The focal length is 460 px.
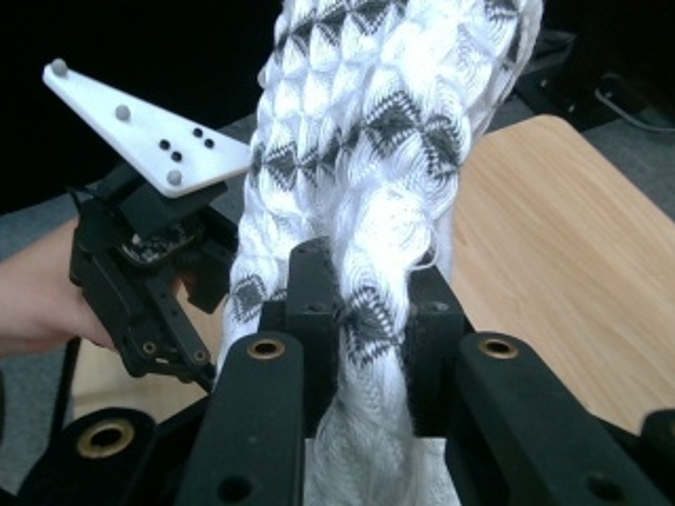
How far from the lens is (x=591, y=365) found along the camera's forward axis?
394 mm

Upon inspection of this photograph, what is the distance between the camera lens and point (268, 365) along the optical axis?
0.223ft

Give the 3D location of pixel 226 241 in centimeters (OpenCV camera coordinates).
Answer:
(-6.1, -0.6, 24.7)

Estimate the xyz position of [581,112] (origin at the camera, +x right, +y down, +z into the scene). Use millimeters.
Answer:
(748, -432, 1440)

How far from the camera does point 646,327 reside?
410mm

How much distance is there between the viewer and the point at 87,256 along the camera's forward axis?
0.200 m

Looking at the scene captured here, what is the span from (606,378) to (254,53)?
44.17 inches

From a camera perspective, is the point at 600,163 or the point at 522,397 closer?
the point at 522,397

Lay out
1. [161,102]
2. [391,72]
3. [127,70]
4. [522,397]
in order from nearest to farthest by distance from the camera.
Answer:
[522,397], [391,72], [127,70], [161,102]

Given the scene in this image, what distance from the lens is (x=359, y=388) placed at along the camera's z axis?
0.082m

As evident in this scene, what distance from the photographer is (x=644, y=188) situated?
50.64 inches

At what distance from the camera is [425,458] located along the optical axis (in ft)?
0.294

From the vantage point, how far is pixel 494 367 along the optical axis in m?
0.070

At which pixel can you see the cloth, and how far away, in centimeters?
[368,159], 8.9 centimeters

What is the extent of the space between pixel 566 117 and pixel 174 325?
5.018ft

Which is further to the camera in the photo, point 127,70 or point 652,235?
point 127,70

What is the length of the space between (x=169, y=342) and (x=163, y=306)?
0.016m

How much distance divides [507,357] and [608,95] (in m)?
1.701
